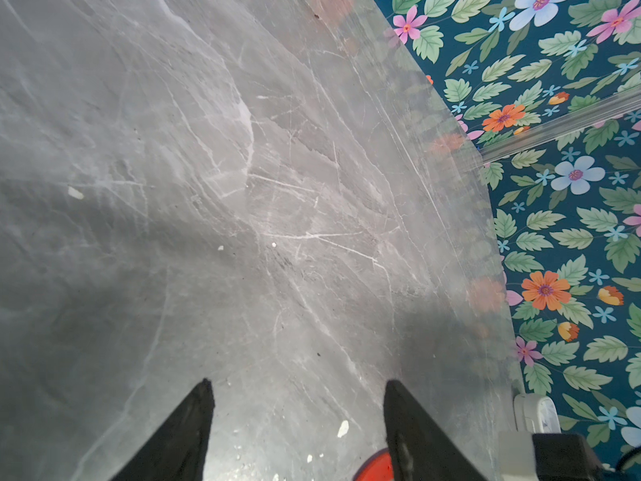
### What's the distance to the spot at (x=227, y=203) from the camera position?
6.3 in.

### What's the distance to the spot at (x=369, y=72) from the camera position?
13.7 in.

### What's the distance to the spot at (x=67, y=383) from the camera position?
3.7 in.

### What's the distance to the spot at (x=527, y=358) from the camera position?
26.4 in.

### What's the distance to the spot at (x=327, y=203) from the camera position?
9.2 in.

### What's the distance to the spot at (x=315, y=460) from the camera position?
6.8 in.

